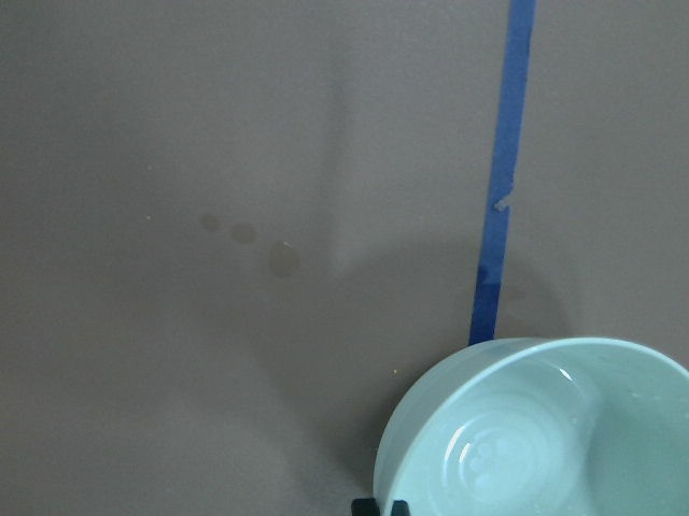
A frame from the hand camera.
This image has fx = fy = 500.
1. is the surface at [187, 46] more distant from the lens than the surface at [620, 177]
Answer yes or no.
no
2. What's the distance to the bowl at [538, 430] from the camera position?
The camera is 197 mm from the bowl at [538, 430].
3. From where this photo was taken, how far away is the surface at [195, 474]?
It's about 180 mm away.
